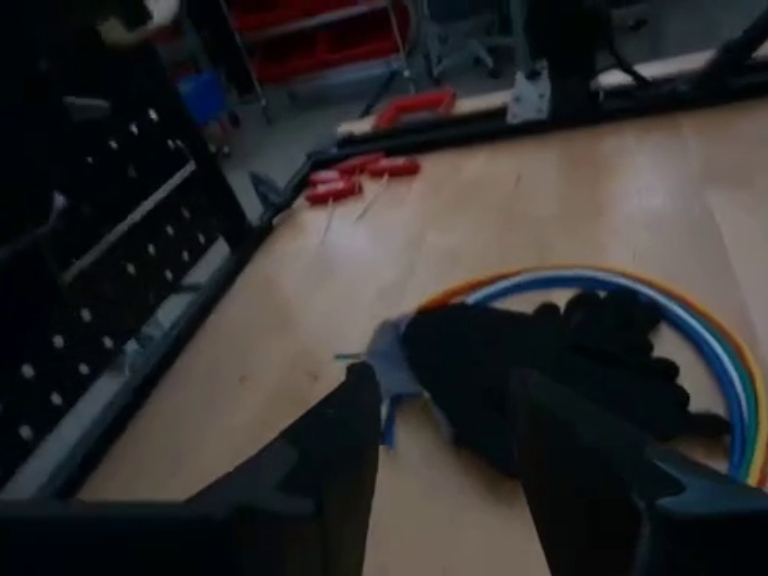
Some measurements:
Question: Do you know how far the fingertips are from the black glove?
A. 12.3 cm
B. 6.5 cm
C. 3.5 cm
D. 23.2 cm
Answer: D. 23.2 cm

